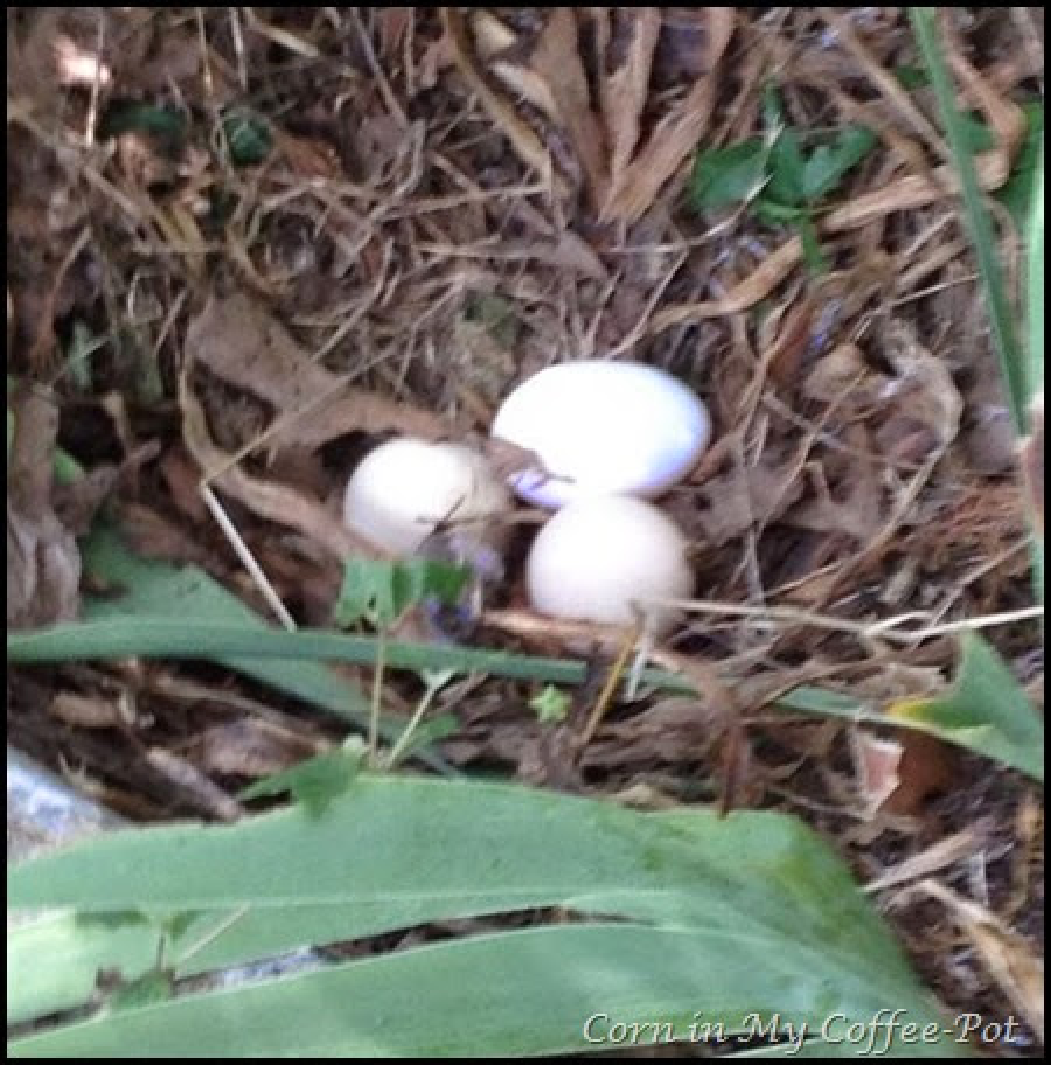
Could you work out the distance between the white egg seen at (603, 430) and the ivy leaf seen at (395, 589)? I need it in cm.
approx 8.6 centimeters
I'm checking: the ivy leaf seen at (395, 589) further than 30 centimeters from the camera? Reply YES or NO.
YES
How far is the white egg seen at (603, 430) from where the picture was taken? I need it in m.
The camera is 0.653 meters from the white egg seen at (603, 430).
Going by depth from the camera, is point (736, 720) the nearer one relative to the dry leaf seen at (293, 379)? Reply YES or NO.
YES
